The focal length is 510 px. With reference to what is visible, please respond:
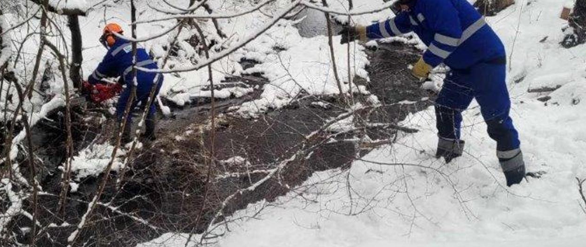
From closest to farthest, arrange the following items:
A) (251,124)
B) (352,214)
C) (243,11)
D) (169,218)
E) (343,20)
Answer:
(243,11), (352,214), (169,218), (343,20), (251,124)

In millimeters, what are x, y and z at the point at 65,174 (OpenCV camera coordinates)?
(-861, 197, 1853)

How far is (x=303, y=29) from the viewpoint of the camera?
11101 mm

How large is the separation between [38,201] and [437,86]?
527 centimetres

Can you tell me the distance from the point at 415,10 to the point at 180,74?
193 inches

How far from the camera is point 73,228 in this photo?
4371mm

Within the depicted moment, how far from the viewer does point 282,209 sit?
398cm

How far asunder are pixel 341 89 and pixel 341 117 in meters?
1.91

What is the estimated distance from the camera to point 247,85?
7.94 metres

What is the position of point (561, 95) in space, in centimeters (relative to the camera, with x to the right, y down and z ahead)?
(287, -31, 575)

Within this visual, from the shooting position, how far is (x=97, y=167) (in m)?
5.22

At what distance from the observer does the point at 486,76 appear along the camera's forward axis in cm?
373

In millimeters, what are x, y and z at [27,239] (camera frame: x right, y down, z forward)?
(-2236, 985, 4116)

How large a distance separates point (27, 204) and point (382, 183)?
311 cm

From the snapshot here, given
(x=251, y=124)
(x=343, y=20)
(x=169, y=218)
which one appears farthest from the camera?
(x=251, y=124)

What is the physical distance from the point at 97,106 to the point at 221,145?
1915mm

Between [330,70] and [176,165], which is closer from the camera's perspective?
[176,165]

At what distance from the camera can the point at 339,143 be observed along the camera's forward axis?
479cm

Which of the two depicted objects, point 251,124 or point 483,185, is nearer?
point 483,185

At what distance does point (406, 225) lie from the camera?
11.6ft

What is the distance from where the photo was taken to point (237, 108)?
6979 millimetres

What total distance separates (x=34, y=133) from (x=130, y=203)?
198 cm

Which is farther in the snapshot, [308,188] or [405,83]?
[405,83]
